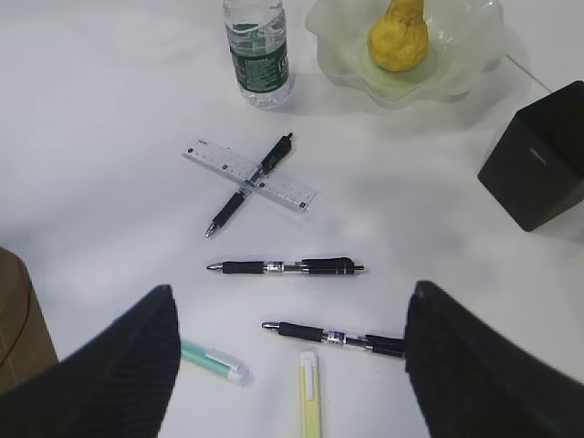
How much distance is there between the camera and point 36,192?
0.483 meters

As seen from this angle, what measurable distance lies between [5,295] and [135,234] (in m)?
0.129

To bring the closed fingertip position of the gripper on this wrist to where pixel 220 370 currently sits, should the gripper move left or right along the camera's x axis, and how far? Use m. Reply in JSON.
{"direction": "left", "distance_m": 0.059}

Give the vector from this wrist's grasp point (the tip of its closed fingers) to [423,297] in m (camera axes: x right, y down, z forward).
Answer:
(0.032, -0.003, -0.015)

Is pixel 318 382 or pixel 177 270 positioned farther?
pixel 177 270

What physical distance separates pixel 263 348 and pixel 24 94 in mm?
431

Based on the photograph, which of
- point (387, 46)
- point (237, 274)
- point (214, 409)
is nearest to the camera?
point (214, 409)

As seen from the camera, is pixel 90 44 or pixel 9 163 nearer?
pixel 9 163

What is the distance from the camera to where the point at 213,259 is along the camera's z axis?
43.3cm

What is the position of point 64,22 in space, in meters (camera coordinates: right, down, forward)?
(-0.311, -0.243, 0.611)

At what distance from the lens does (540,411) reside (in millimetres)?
64

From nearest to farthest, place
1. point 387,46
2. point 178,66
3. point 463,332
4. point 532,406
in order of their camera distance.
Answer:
point 532,406 → point 463,332 → point 387,46 → point 178,66

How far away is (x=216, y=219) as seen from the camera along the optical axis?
0.443 m

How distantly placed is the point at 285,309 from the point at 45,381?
0.339 meters

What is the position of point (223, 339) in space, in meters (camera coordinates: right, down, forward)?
(-0.062, 0.122, 0.396)

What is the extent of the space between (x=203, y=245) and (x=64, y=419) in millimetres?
382

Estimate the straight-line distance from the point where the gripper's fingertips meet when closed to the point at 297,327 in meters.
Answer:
0.281

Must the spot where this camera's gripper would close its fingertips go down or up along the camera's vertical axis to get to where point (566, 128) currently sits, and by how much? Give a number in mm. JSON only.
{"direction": "up", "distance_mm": 84}

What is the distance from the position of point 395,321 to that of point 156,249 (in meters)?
0.237

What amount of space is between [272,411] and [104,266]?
210 mm

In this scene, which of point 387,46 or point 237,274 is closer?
point 237,274

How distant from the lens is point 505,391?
0.232 feet

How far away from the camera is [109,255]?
442 millimetres

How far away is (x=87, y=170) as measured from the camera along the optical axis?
0.493 metres

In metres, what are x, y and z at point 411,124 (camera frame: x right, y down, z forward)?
(0.130, -0.085, 0.497)

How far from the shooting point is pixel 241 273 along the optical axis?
423 mm

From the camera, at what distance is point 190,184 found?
0.475 meters
